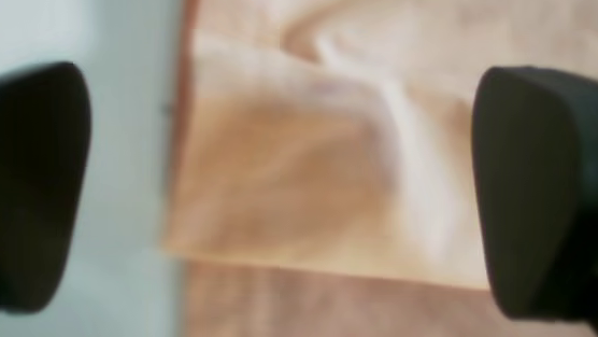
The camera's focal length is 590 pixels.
> please estimate depth for the surface at (3,289)
Measure in cm.
Roughly 7.9 cm.
> At what distance from the camera does the surface at (165,275) appear? Measure in cm.
Roughly 14.8 cm.
> What's the range from the camera to the surface at (168,251)? Measure in cm.
Roughly 14.6 cm.
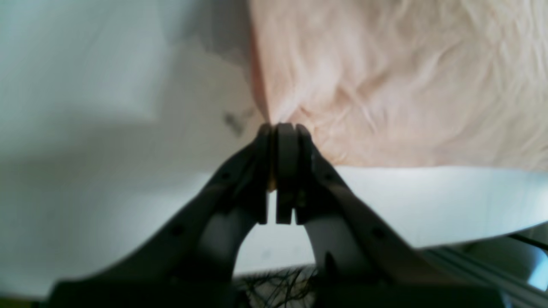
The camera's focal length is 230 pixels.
> please estimate depth for the surface at (196,55)
Measure in cm.
Roughly 12.2 cm.
> At what distance from the camera does the surface at (129,221) appear? Measure in cm.
Roughly 12.3 cm.
> What's the range from the camera to the surface at (157,264)? Measure in cm.
Roughly 5.2 cm.
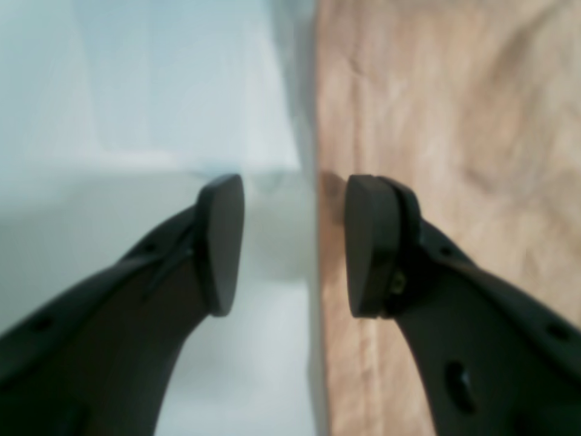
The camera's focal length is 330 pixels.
> please estimate depth for the surface at (546,108)
Measure in cm.
Roughly 12.0 cm.
> At what distance from the camera does the surface at (277,66) appear? Measure in cm.
Roughly 12.2 cm.
> What's the range from the camera to the surface at (106,83)? Measure in cm.
Roughly 12.5 cm.
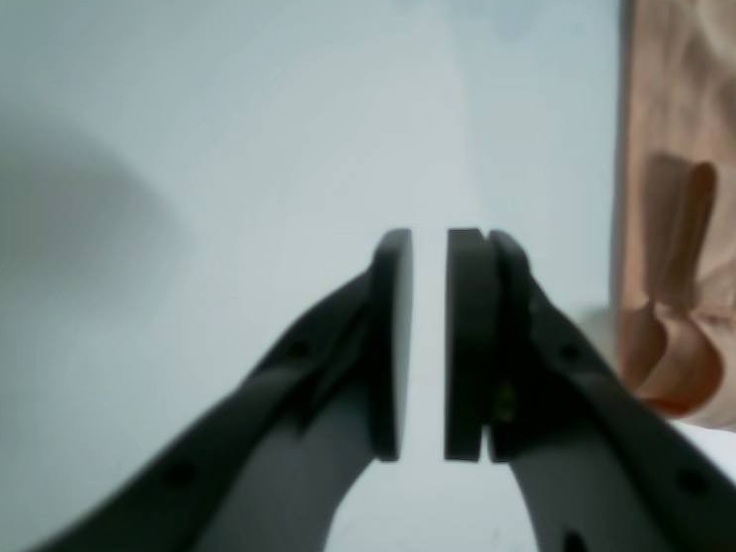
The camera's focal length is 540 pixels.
> please estimate depth for the surface at (462,535)
Measure in cm.
Roughly 16.8 cm.
> At what distance from the camera does the surface at (409,412) appear? Measure in cm.
Roughly 17.3 cm.
> What's the range from the camera to the surface at (694,372)? Measure in cm.
Roughly 17.4 cm.
